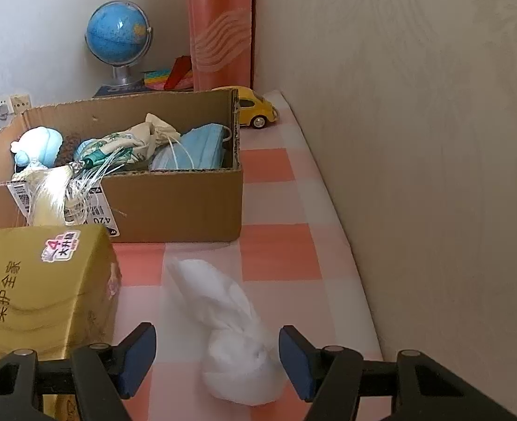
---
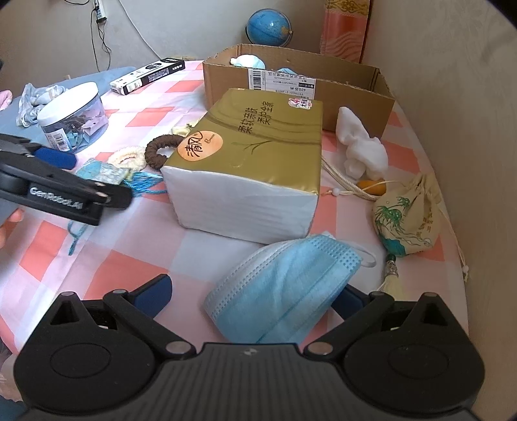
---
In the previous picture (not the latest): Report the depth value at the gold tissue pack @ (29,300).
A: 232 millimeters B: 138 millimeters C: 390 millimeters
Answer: B
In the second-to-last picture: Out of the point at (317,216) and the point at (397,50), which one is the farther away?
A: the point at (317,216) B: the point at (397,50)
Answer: A
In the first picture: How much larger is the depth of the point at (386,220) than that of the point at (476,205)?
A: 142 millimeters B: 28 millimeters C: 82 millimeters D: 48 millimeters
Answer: C
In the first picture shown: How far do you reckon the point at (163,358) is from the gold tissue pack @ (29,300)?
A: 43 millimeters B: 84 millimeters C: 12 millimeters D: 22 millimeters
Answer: B
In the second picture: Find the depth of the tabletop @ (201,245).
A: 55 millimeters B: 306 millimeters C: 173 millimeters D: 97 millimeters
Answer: C
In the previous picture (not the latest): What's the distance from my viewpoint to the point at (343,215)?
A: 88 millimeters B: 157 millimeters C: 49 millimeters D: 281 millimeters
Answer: D
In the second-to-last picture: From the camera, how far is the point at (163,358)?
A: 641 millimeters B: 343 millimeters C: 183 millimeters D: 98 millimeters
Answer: C
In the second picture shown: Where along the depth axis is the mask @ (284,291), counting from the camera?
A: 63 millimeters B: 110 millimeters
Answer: B
